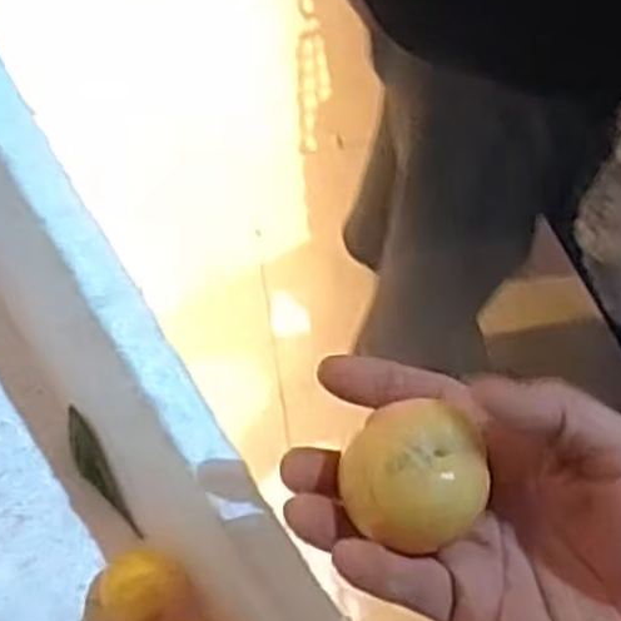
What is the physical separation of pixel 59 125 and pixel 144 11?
283 millimetres

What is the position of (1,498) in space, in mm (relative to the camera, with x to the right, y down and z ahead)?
(-141, 86, 432)

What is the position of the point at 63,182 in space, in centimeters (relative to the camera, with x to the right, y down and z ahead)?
(-10.6, -5.5, 39.8)

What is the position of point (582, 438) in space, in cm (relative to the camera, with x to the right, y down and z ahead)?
(8.4, 4.0, 29.4)

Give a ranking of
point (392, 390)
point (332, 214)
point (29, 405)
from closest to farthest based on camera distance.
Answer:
point (392, 390)
point (29, 405)
point (332, 214)

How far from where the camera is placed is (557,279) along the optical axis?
1.48 m

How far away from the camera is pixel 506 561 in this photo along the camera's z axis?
0.32 m

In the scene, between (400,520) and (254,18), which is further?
(254,18)

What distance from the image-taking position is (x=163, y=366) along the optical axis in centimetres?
39.5

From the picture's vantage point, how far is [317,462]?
0.33 meters

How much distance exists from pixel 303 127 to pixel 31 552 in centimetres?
132.0

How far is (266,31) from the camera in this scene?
1652 mm

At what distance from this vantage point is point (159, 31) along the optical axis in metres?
1.58

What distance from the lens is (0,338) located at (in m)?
0.45

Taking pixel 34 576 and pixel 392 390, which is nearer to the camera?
pixel 392 390

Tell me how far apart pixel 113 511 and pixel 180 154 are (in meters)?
1.16

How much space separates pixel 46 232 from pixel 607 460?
0.786 feet

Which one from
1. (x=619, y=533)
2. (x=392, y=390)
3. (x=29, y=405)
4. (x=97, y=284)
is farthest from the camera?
(x=29, y=405)

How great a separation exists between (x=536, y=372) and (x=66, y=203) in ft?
4.09

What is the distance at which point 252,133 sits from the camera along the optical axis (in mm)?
1627

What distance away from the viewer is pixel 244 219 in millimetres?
1559

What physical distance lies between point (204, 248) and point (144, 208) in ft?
0.37
